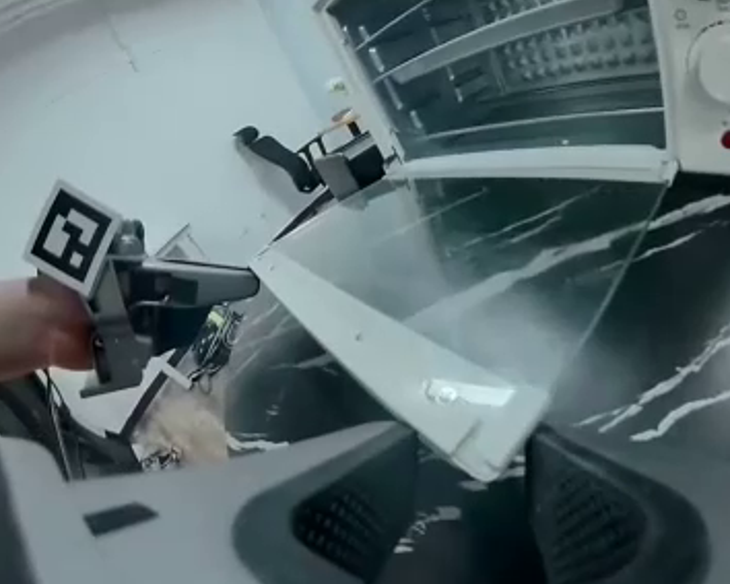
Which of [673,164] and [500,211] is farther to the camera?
[500,211]

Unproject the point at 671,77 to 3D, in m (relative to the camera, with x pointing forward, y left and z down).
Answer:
(0.094, -0.163, -0.125)

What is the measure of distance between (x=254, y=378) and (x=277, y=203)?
3231 millimetres

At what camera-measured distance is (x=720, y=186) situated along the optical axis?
0.119 metres

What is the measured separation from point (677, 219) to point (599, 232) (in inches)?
2.25

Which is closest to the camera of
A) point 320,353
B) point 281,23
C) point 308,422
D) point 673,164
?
point 673,164

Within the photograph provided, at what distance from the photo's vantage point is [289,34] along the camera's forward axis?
2731 millimetres

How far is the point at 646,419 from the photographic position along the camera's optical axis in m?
0.089

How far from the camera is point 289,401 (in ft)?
0.827

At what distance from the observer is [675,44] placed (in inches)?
3.15

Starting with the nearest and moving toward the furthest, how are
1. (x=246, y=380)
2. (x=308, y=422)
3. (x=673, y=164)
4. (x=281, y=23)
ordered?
(x=673, y=164)
(x=308, y=422)
(x=246, y=380)
(x=281, y=23)

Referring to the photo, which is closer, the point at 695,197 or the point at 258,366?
the point at 695,197

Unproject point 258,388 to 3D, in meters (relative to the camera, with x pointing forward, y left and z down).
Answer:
(0.291, 0.099, 0.087)

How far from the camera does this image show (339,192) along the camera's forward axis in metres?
0.520

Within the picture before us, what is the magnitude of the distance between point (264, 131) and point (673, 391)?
3.614 m

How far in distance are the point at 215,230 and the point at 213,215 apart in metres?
0.129

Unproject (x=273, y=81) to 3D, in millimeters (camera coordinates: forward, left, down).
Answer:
(3017, 1100, -2164)

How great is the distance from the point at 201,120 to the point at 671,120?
3376 millimetres

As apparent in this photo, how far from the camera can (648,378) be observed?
97 mm

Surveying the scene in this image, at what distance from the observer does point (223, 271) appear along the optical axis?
11.33 inches

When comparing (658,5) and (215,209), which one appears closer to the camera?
(658,5)

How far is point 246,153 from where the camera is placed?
2990mm

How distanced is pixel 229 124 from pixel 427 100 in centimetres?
311.6
